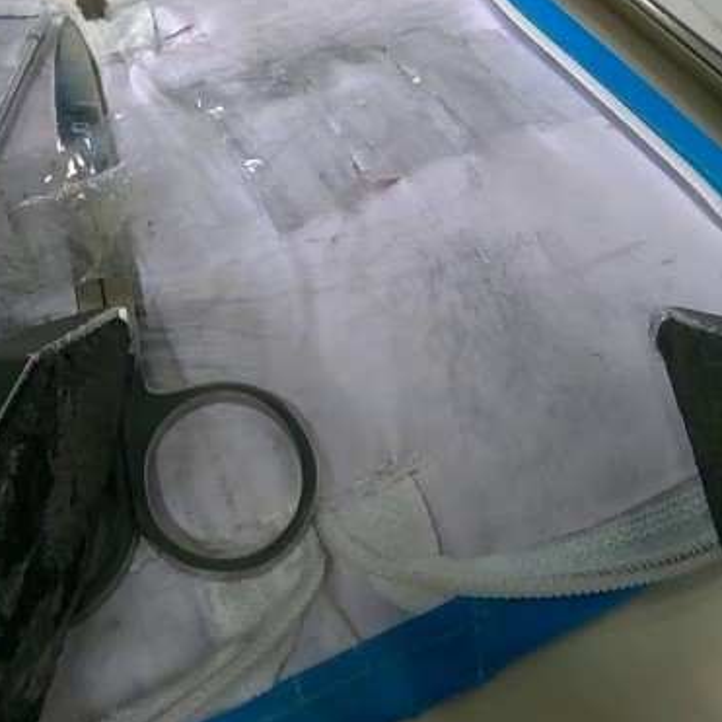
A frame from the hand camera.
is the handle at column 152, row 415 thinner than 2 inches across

yes

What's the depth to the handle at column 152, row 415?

around 3.8 inches

